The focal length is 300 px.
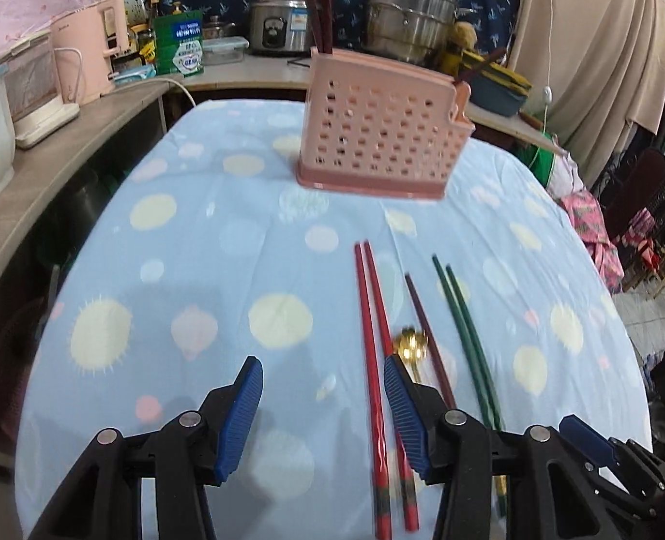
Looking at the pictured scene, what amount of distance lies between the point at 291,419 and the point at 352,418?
1.55 inches

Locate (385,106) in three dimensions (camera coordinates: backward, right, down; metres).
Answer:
(-0.247, 0.050, -0.154)

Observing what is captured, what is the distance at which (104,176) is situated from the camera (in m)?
0.48

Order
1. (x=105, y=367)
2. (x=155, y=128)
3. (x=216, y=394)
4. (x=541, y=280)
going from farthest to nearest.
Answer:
(x=155, y=128) → (x=541, y=280) → (x=105, y=367) → (x=216, y=394)

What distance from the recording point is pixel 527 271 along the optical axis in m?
0.29

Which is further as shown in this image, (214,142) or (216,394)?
(214,142)

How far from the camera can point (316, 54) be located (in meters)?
0.21

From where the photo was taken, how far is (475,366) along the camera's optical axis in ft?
0.68

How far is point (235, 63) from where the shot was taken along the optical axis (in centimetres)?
65.8

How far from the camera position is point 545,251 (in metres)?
0.32

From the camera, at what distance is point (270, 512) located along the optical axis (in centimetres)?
12.7

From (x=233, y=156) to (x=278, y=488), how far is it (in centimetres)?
34.4

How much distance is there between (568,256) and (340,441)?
40.4cm

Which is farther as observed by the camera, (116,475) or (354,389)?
(354,389)

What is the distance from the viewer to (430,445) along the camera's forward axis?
6.7 cm

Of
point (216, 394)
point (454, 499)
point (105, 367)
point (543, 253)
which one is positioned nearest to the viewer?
point (454, 499)

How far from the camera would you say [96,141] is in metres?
0.29

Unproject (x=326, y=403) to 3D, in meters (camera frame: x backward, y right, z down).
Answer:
(-0.178, -0.003, 0.085)

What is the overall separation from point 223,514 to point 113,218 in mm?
288

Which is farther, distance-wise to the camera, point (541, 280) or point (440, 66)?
point (440, 66)

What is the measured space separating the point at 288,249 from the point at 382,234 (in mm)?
93

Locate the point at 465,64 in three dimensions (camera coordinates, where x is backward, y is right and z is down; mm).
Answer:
(-645, 389, -598)

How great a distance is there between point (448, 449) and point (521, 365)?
20.4cm
